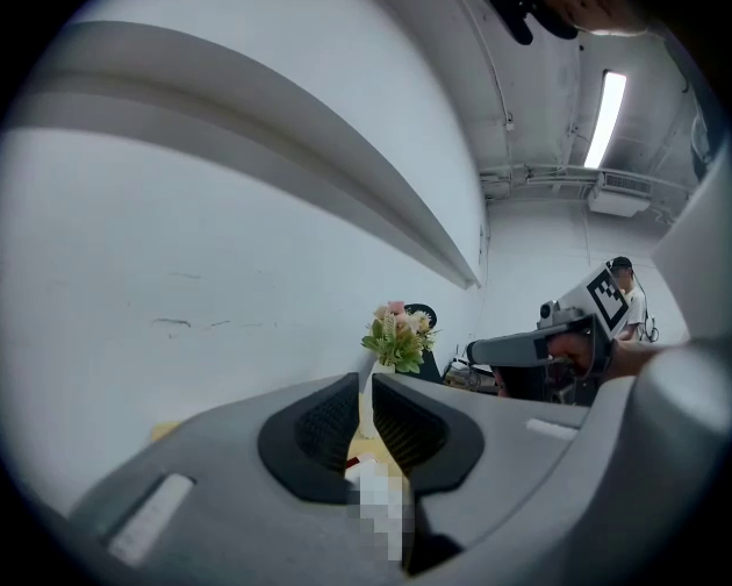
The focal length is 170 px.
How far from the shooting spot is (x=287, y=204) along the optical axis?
411 millimetres

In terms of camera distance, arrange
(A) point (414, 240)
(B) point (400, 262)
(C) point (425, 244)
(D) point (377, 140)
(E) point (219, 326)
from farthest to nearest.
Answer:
(C) point (425, 244), (A) point (414, 240), (B) point (400, 262), (D) point (377, 140), (E) point (219, 326)

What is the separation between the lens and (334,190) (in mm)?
513

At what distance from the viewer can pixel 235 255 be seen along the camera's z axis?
0.337m

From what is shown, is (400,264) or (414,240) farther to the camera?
(414,240)

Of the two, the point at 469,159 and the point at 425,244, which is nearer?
the point at 425,244

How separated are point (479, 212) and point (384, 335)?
248.1 centimetres

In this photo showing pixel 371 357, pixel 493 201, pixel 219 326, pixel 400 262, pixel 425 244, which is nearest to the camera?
pixel 219 326

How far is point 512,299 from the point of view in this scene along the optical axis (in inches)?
95.52

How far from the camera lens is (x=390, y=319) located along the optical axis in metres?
0.370

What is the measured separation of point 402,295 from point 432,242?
1.540 feet

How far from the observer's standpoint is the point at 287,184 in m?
0.399

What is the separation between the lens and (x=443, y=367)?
6.196ft

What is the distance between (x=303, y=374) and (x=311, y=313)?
0.659 feet

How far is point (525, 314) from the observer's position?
2259mm

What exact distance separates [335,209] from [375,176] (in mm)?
182

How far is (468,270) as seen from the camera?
172.8cm

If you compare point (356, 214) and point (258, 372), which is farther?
point (356, 214)

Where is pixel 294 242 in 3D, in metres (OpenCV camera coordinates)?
(-0.193, -0.137, 0.444)

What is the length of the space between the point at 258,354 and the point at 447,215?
1067mm

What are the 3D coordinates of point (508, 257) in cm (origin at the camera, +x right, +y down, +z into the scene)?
(247.3, -61.0, 252.4)

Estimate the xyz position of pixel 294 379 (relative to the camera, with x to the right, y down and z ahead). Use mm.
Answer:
(-218, 265, 484)

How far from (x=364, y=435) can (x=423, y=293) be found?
923mm
